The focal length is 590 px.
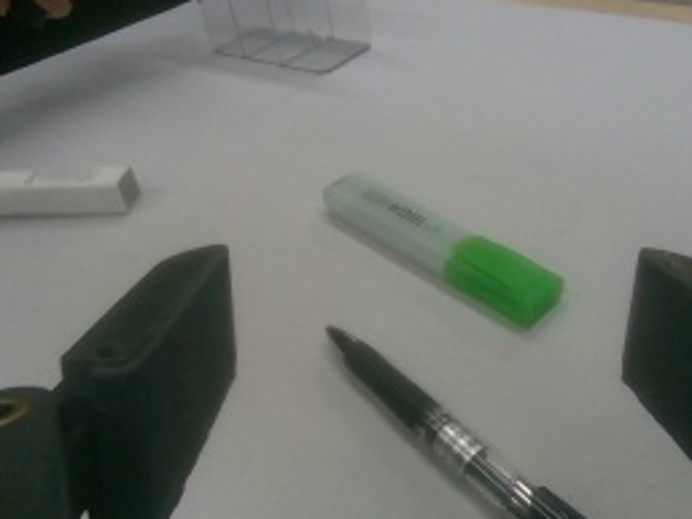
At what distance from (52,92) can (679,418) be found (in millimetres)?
494

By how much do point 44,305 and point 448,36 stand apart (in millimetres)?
334

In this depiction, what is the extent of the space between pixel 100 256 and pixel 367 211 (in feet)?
0.43

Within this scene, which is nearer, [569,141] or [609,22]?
[569,141]

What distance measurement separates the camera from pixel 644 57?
366 millimetres

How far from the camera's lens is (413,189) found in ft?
0.96

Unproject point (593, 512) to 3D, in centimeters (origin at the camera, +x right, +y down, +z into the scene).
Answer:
(6.9, 7.0, 16.1)

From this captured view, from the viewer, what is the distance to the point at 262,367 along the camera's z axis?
0.22m

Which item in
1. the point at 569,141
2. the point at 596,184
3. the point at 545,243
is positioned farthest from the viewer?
the point at 569,141

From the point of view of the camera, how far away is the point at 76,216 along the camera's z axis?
1.048 ft

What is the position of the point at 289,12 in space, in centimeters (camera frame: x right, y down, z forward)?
(-4.0, -17.6, 41.2)

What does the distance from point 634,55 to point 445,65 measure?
0.406 ft

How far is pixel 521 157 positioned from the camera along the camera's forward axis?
0.30 metres

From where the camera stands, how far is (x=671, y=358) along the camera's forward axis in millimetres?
85

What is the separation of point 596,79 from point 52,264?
325 mm

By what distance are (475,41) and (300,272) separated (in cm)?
26.6

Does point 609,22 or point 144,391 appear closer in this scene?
point 144,391

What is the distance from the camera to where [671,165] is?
0.902 ft

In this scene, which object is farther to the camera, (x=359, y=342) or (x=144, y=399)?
(x=359, y=342)

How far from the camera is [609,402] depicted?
0.608 ft

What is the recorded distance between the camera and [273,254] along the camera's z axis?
0.27 meters

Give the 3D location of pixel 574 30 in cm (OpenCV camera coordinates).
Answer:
(16.8, -16.8, 41.4)

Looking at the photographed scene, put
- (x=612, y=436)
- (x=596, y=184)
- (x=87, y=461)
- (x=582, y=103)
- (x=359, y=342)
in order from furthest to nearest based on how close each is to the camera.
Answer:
(x=582, y=103), (x=596, y=184), (x=359, y=342), (x=612, y=436), (x=87, y=461)
